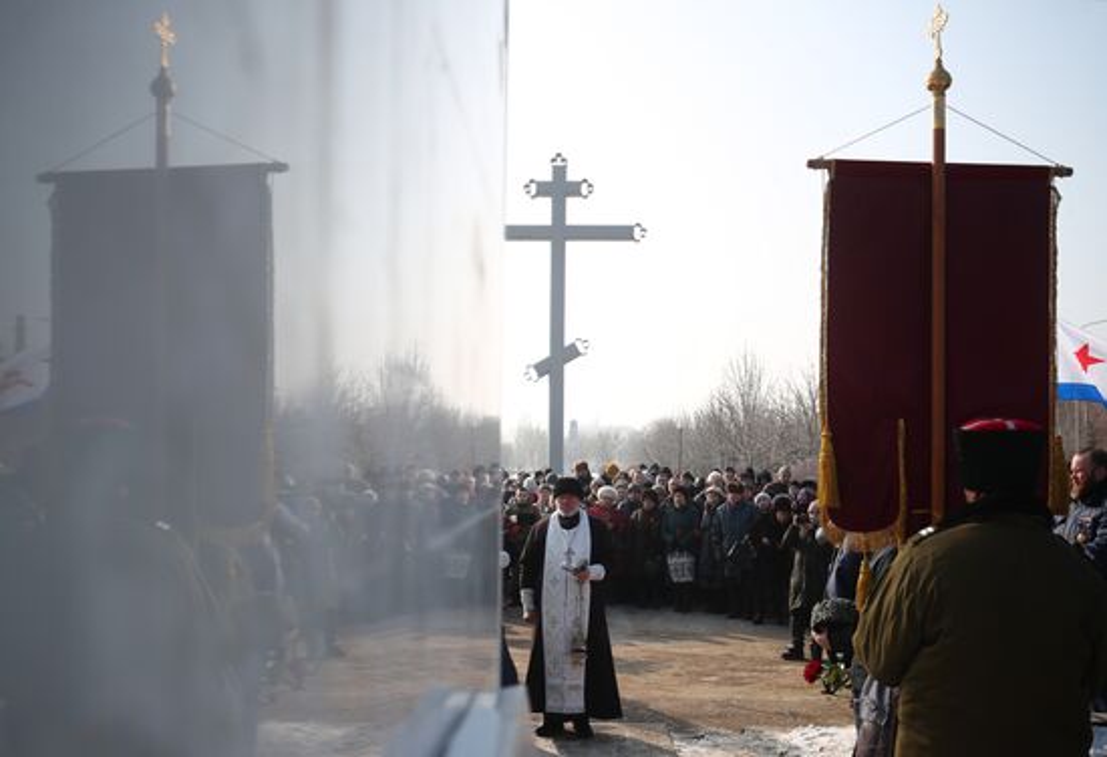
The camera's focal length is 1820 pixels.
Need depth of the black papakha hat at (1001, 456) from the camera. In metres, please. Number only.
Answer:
4.10
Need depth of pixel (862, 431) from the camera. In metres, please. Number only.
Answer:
5.32
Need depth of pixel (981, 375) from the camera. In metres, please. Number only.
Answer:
5.28
